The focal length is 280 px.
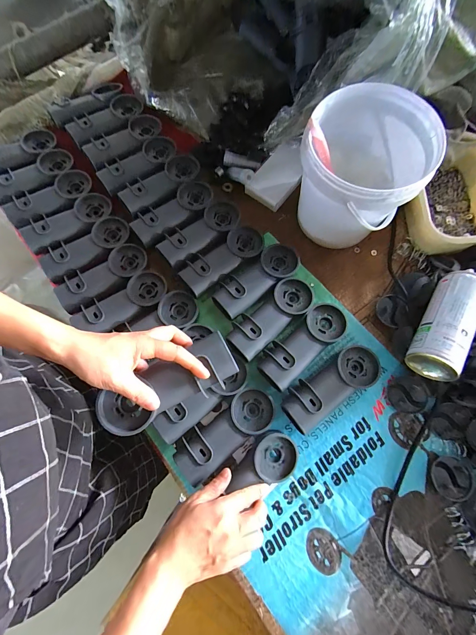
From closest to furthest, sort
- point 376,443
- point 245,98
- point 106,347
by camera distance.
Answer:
point 106,347 → point 376,443 → point 245,98

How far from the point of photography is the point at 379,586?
388 mm

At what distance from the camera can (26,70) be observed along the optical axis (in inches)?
28.35

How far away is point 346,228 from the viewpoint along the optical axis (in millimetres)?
436

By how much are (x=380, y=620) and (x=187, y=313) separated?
0.51 metres

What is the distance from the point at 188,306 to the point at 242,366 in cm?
13.8

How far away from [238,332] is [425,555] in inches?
16.04

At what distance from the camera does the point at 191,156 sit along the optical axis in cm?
54.1

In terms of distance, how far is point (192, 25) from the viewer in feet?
1.87

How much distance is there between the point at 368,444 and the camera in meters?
0.43

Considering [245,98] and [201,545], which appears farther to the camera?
[245,98]

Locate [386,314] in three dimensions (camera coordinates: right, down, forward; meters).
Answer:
(0.247, -0.006, 0.467)

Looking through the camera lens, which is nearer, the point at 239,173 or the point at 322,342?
the point at 322,342

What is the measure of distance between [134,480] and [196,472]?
172mm

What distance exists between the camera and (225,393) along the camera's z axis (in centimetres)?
42.5

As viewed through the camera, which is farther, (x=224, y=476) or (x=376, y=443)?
(x=376, y=443)

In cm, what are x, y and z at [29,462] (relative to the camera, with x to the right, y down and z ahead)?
(-15.0, 10.4, 20.0)

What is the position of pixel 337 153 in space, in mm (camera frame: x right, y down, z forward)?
(169, -280, 476)

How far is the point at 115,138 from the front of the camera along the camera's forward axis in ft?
1.81

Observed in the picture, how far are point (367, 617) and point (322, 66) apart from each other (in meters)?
0.81

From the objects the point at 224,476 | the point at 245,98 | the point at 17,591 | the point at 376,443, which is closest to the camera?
the point at 17,591

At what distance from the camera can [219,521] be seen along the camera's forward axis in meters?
0.32

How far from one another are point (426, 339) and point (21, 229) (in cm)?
68.5
